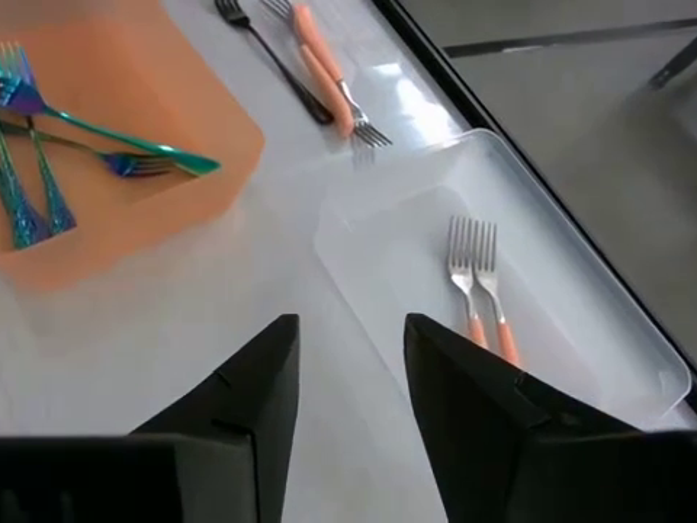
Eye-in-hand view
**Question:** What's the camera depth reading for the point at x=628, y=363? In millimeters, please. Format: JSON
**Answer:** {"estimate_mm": 398}

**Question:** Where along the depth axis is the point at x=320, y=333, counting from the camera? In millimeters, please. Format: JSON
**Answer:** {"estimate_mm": 347}

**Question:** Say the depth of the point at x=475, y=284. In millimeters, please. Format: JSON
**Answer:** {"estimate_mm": 415}

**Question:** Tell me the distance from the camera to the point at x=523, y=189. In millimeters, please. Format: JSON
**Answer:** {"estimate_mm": 416}

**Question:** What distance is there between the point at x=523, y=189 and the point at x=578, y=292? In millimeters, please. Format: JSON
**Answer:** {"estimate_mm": 99}

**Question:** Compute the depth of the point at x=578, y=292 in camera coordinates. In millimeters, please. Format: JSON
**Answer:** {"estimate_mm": 416}

